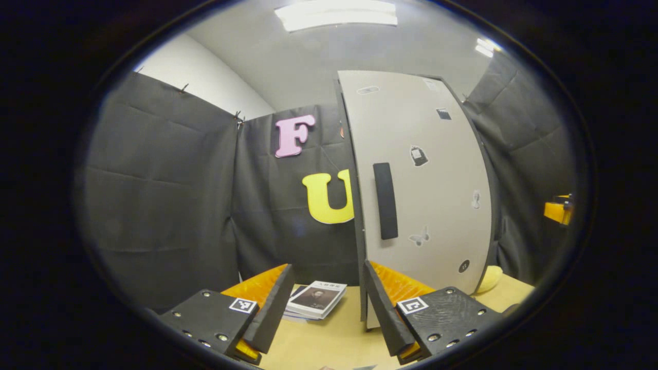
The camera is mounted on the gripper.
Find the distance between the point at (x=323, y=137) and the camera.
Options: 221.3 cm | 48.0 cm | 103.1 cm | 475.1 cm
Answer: 103.1 cm
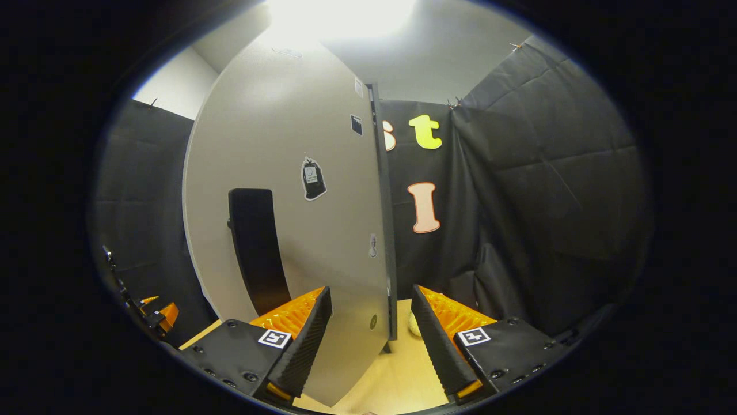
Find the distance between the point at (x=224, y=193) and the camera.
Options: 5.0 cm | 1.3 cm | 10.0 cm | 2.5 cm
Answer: 10.0 cm
